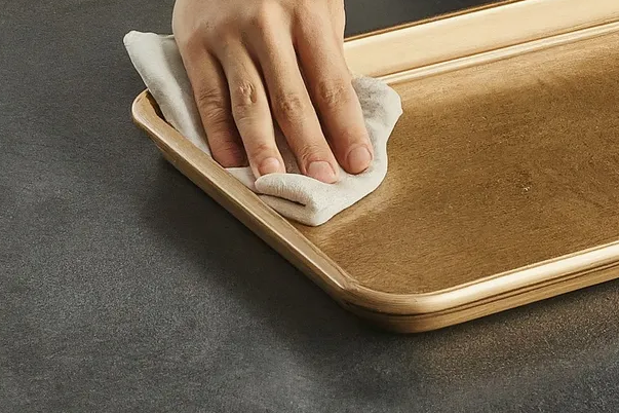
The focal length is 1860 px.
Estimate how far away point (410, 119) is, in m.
1.116
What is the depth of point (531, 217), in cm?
101.1
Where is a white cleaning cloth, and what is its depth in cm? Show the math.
Pixel: (271, 185)
Endpoints: (125, 47), (380, 183)
Span in the image = √((380 - 125)² + (183 - 47)²) = 289 px
Real span ≈ 16.7 cm
Depth = focal length · real span / span in the image = 1860 · 16.7 / 289 = 107.5 cm
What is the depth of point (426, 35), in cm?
117.9
